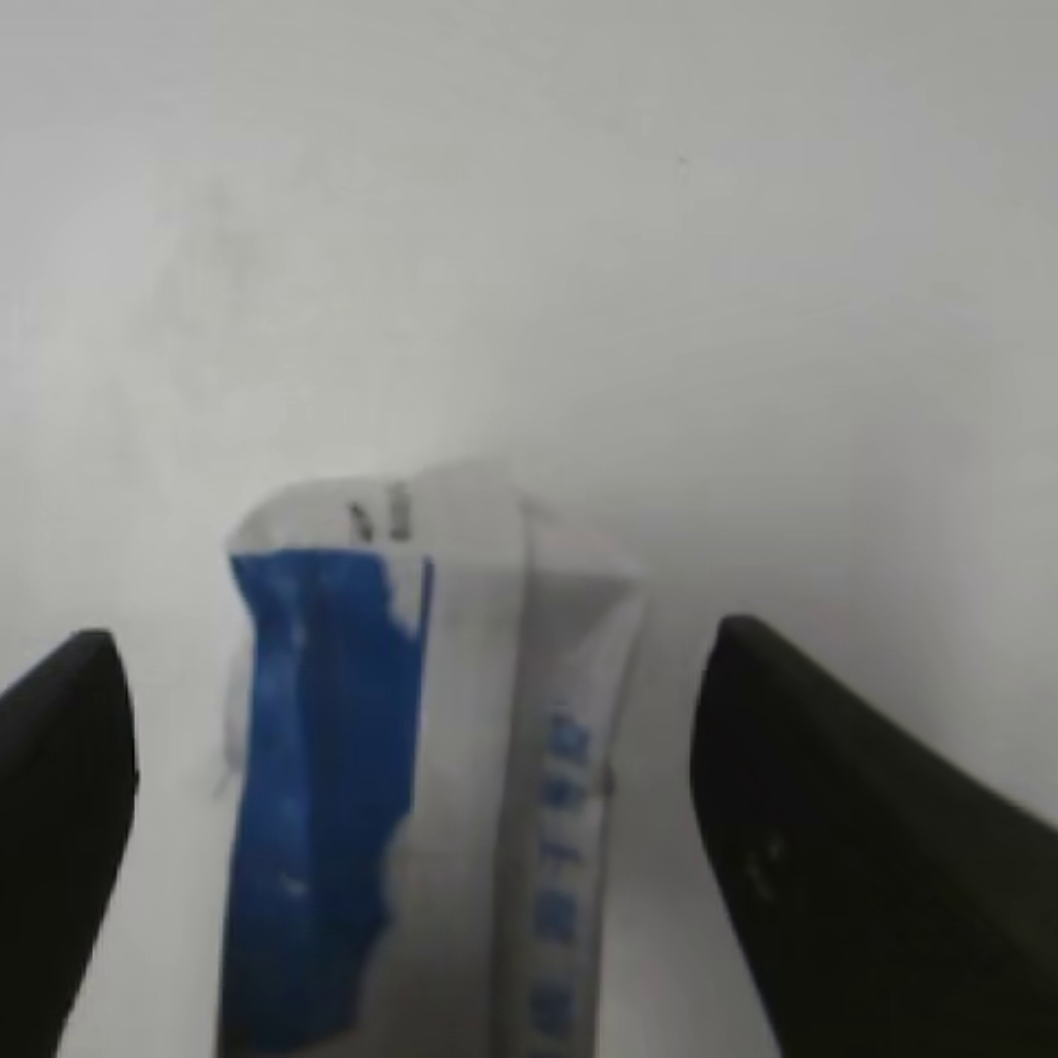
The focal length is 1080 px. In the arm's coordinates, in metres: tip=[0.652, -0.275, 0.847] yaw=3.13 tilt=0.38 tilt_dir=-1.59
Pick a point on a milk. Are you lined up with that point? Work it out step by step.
Milk: at (417, 752)
Going straight down, the gripper lands at: (422, 715)
Offset right in the image ~ -0.001 m
Offset up in the image ~ 0.008 m (as if seen from straight overhead; perspective puts the point's pixel below the landing spot)
Image right, in the arm's axes = (cos(yaw), sin(yaw)) = (cos(3.13), sin(3.13)) = (-1.000, 0.012)
Image up, in the arm's axes = (-sin(yaw), cos(yaw)) = (-0.012, -1.000)
Move = offset right * image right + offset up * image up = -0.001 * (-1.000, 0.012) + 0.008 * (-0.012, -1.000) = (0.001, -0.008) m
Goal = tip + move = (0.652, -0.275) + (0.001, -0.008) = (0.653, -0.283) m
Length of the move = sqrt(0.001**2 + (-0.008)**2) = 0.008 m
Lined up (within 0.02 m)? 0.008 < 0.02, so yes
